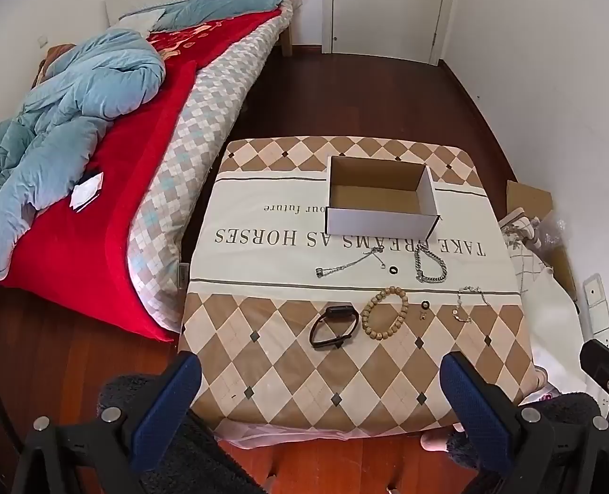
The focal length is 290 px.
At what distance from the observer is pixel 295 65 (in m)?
1.814

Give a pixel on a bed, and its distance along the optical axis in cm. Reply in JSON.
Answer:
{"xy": [95, 213], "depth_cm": 48.3}

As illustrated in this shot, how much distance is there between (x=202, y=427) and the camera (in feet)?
1.056

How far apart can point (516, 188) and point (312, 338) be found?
903mm

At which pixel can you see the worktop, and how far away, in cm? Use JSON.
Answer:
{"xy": [270, 373], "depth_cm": 37.3}

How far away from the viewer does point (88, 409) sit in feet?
2.303

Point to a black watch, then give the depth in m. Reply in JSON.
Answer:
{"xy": [334, 326], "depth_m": 0.406}

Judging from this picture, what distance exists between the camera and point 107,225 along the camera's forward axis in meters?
0.464

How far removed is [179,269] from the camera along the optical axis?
1.731ft

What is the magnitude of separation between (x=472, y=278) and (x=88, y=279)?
2.479 feet

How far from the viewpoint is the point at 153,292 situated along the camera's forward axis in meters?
0.505

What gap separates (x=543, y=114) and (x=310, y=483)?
1.567 meters

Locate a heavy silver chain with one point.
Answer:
(431, 264)

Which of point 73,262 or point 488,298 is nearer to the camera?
point 488,298

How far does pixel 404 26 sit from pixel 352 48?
18.13 inches

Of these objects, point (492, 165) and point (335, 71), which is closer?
point (492, 165)

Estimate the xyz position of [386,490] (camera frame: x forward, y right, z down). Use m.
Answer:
(0.572, 0.223, 0.679)

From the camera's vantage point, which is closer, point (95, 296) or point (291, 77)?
point (95, 296)

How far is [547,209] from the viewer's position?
0.777 meters

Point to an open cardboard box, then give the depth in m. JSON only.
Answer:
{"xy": [381, 196], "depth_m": 0.529}

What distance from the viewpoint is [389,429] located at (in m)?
0.334

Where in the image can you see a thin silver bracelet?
[471,305]

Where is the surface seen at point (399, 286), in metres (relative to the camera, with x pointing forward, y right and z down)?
(0.433, 0.149, 0.060)
